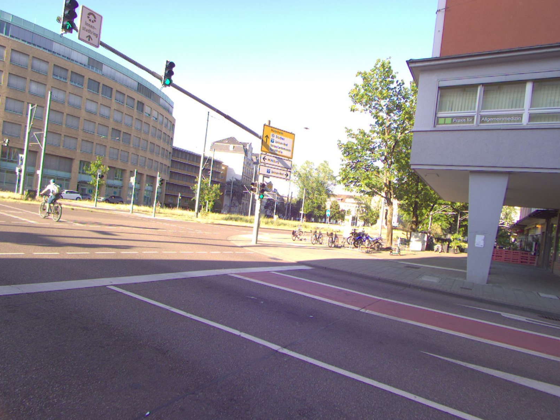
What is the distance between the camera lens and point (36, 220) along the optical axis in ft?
47.2

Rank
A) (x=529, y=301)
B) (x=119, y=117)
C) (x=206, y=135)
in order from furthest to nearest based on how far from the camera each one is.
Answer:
(x=119, y=117) → (x=206, y=135) → (x=529, y=301)

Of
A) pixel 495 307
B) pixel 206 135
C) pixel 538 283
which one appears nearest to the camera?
pixel 495 307

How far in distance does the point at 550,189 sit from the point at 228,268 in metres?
14.2

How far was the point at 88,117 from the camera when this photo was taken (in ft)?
205

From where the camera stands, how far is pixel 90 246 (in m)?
9.79

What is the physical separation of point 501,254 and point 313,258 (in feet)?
78.0

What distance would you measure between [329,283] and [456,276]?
25.2 ft

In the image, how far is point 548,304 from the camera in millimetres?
9913

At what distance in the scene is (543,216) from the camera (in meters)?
24.2

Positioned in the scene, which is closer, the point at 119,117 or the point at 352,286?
the point at 352,286

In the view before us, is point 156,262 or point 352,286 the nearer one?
point 156,262

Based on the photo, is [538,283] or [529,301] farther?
[538,283]

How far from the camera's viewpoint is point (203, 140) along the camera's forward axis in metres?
38.4

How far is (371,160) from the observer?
27.4 m

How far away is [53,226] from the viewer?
520 inches

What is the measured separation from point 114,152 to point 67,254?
66886 millimetres

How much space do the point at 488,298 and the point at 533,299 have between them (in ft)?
5.95

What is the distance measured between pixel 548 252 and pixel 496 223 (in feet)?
52.9

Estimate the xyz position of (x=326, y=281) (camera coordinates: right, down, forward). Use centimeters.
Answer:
(133, 197, 981)

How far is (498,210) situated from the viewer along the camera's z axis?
12.5 metres

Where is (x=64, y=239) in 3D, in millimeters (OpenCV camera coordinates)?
(-6488, 859, 10469)

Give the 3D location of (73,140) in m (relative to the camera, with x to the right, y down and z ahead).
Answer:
(-35.81, -11.54, 60.89)
